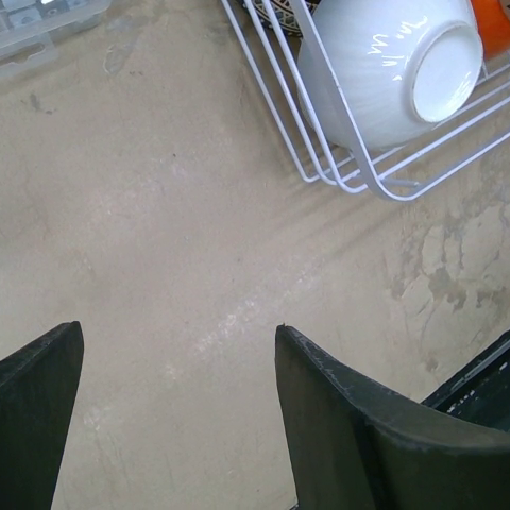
To bring the tool in line with the white bowl near x=402, y=45, nudge it right.
Compared with the jaws, the dish rack near x=368, y=172 is off to the right.
Measured along the approach axis, the fingertips are short of the white bowl near x=402, y=45 by 18.1 cm.
The axial distance from the jaws to the dish rack near x=368, y=172 is 12.3 cm.
